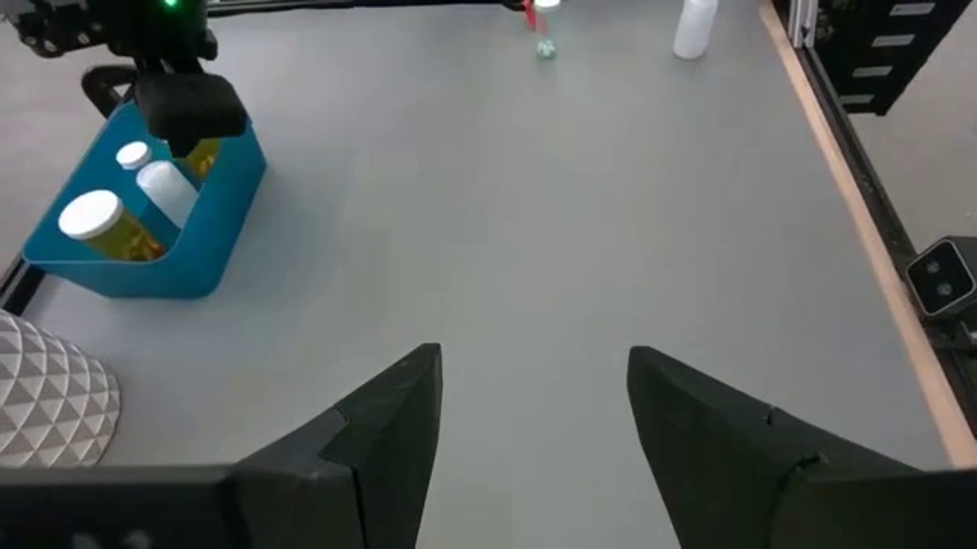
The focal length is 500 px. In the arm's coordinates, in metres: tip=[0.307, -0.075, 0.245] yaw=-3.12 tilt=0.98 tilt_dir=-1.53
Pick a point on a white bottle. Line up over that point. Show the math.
White bottle: pixel (168, 188)
Where the gripper would land: (524, 537)
Gap right in the image: about -0.290 m
Gap up in the image: about 0.258 m
Image right, in the arm's axes = (cos(yaw), sin(yaw)) = (cos(-3.12), sin(-3.12)) = (-1.000, -0.022)
Image up, in the arm's axes = (-sin(yaw), cos(yaw)) = (0.022, -1.000)
Move = gap right * image right + gap up * image up = -0.290 * (-1.000, -0.022) + 0.258 * (0.022, -1.000) = (0.296, -0.252) m
Target = tip + move = (0.307, -0.075) + (0.296, -0.252) = (0.603, -0.327) m
Length of the move = sqrt(0.296^2 + (-0.252)^2) = 0.389 m
Lined up to begin with (within 0.02 m)? 0.389 >= 0.02, so no
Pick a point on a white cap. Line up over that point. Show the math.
White cap: pixel (93, 212)
Where the gripper would land: (524, 537)
Gap right in the image: about -0.329 m
Gap up in the image: about 0.220 m
Image right, in the arm's axes = (cos(yaw), sin(yaw)) = (cos(-3.12), sin(-3.12)) = (-1.000, -0.022)
Image up, in the arm's axes = (-sin(yaw), cos(yaw)) = (0.022, -1.000)
Move = gap right * image right + gap up * image up = -0.329 * (-1.000, -0.022) + 0.220 * (0.022, -1.000) = (0.334, -0.213) m
Target = tip + move = (0.307, -0.075) + (0.334, -0.213) = (0.641, -0.288) m
Length of the move = sqrt(0.334^2 + (-0.213)^2) = 0.396 m
Lined up to begin with (within 0.02 m)? 0.396 >= 0.02, so no
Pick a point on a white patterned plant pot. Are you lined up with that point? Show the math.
White patterned plant pot: pixel (58, 389)
Where the gripper would land: (524, 537)
Gap right in the image: about -0.297 m
Gap up in the image: about 0.079 m
Image right, in the arm's axes = (cos(yaw), sin(yaw)) = (cos(-3.12), sin(-3.12)) = (-1.000, -0.022)
Image up, in the arm's axes = (-sin(yaw), cos(yaw)) = (0.022, -1.000)
Move = gap right * image right + gap up * image up = -0.297 * (-1.000, -0.022) + 0.079 * (0.022, -1.000) = (0.299, -0.072) m
Target = tip + move = (0.307, -0.075) + (0.299, -0.072) = (0.606, -0.147) m
Length of the move = sqrt(0.299^2 + (-0.072)^2) = 0.308 m
Lined up (within 0.02 m)? 0.308 >= 0.02, so no
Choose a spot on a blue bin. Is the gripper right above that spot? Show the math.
Blue bin: pixel (177, 276)
Where the gripper would land: (524, 537)
Gap right in the image: about -0.262 m
Gap up in the image: about 0.178 m
Image right, in the arm's axes = (cos(yaw), sin(yaw)) = (cos(-3.12), sin(-3.12)) = (-1.000, -0.022)
Image up, in the arm's axes = (-sin(yaw), cos(yaw)) = (0.022, -1.000)
Move = gap right * image right + gap up * image up = -0.262 * (-1.000, -0.022) + 0.178 * (0.022, -1.000) = (0.266, -0.172) m
Target = tip + move = (0.307, -0.075) + (0.266, -0.172) = (0.573, -0.247) m
Length of the move = sqrt(0.266^2 + (-0.172)^2) = 0.317 m
Lined up (within 0.02 m)? 0.317 >= 0.02, so no
